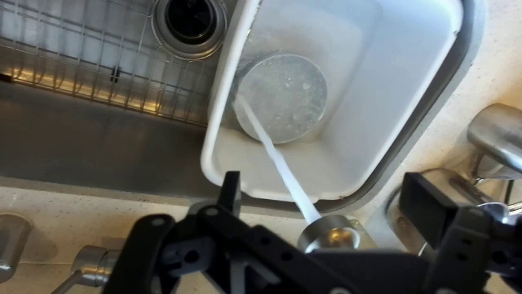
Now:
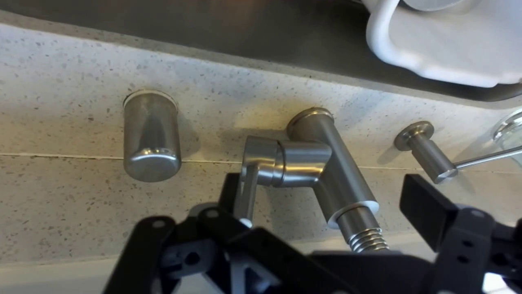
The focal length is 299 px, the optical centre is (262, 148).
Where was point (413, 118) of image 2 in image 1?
hidden
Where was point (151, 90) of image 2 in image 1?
[7, 212]
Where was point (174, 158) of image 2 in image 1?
[8, 267]
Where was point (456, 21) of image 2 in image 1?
[304, 148]
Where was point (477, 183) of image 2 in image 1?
hidden
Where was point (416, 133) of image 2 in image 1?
hidden
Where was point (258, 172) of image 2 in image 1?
[82, 276]
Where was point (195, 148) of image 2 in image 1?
[53, 253]
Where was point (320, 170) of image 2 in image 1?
hidden
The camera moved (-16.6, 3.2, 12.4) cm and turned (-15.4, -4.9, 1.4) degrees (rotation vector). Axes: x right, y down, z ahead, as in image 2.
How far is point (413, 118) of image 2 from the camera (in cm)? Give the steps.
Match in image 1: hidden, so can't triangulate
Depth ≈ 37.1 cm
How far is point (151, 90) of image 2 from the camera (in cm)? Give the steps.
Match in image 1: (7, 212)
Lens distortion: small
With the camera's turn undone = (7, 212) rotated by (15.4, 4.9, -1.4) degrees = (54, 135)
Shift in x = 54 - 151 = -97 px
Pixels from centre = 54 - 262 = -208 px
Depth = (focal length × move right - pixels from centre × move ahead) / shift = (299 × (-16.6) - (-208) × 12.4) / (-97) = (-4963.4 - (-2579.2)) / (-97) = -2384.2 / (-97) = 24.6 cm
